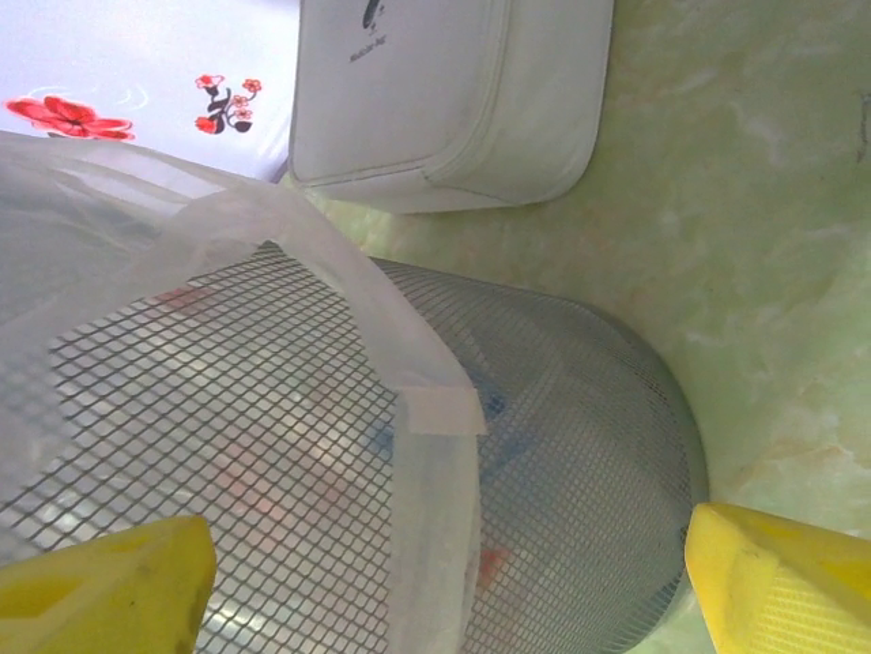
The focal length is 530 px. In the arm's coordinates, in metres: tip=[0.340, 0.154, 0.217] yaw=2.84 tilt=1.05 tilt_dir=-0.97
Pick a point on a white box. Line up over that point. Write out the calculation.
White box: pixel (451, 97)
Where the gripper would land: (854, 450)
Gap right in the picture ≈ -0.128 m
Gap up in the picture ≈ 0.183 m
Picture right, in the arm's axes = (cos(yaw), sin(yaw)) = (cos(2.84), sin(2.84)) = (-0.955, 0.297)
Picture up, in the arm's axes = (-sin(yaw), cos(yaw)) = (-0.297, -0.955)
Move = gap right × picture right + gap up × picture up = -0.128 × (-0.955, 0.297) + 0.183 × (-0.297, -0.955) = (0.068, -0.213) m
Target = tip + move = (0.340, 0.154) + (0.068, -0.213) = (0.408, -0.059) m
Length of the move = √(0.068² + (-0.213)²) = 0.224 m
Lined up already (within 0.02 m)? 0.224 ≥ 0.02, so no
